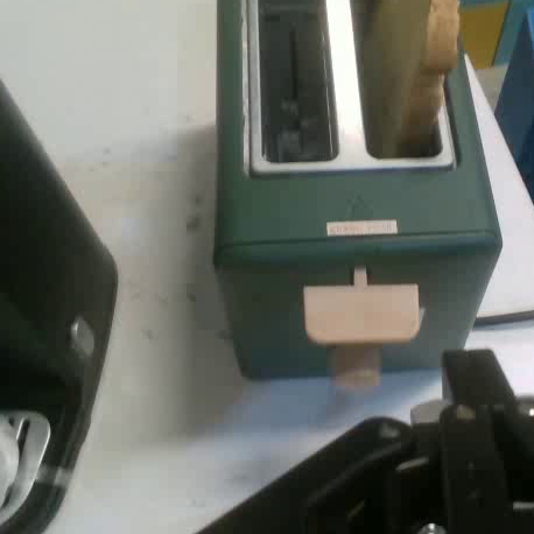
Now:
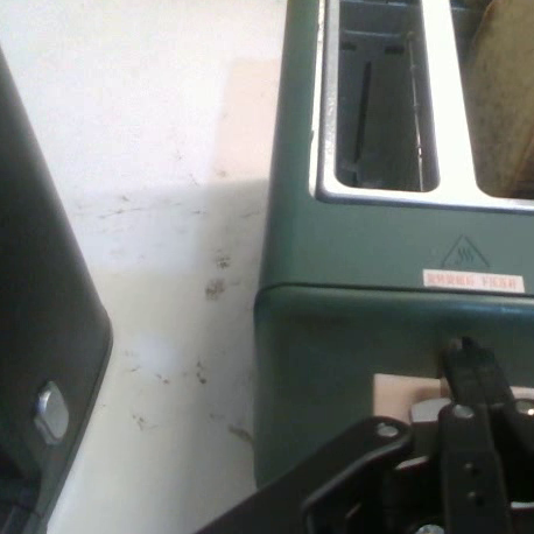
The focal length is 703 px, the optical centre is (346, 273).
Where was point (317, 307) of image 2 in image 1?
[256, 257]
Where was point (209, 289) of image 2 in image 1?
[188, 224]
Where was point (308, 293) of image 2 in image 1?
[249, 249]
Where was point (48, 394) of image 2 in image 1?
[77, 325]
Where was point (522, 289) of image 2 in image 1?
[396, 230]
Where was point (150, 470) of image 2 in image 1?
[161, 369]
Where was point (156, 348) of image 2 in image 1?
[152, 276]
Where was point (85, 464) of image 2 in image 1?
[112, 370]
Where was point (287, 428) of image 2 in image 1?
[253, 334]
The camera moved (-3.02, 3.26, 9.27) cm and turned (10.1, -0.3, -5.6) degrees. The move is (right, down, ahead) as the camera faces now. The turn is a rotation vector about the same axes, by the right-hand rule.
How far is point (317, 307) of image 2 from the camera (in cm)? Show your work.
In image 1: (256, 257)
Lens distortion: small
With the camera's turn undone = (256, 257) rotated by (-10.1, 0.3, 5.6) degrees = (255, 373)
Shift in y = 373 − 307 = 66 px
Pixels from centre = 373 − 273 = 100 px
Depth = (focal length × move down − pixels from centre × move ahead) ÷ shift = (703 × 3.26 − 100 × 9.27) ÷ 66 = (2291.78 − 927) ÷ 66 = 1364.78 ÷ 66 = 20.7 cm
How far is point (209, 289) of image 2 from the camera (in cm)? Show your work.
In image 1: (188, 224)
Lens distortion: small
With the camera's turn undone = (188, 224) rotated by (-10.1, 0.3, 5.6) degrees = (191, 333)
Shift in y = 333 − 289 = 44 px
Pixels from centre = 333 − 273 = 60 px
Depth = (focal length × move down − pixels from centre × move ahead) ÷ shift = (703 × 3.26 − 60 × 9.27) ÷ 44 = (2291.78 − 556.2) ÷ 44 = 1735.58 ÷ 44 = 39.4 cm
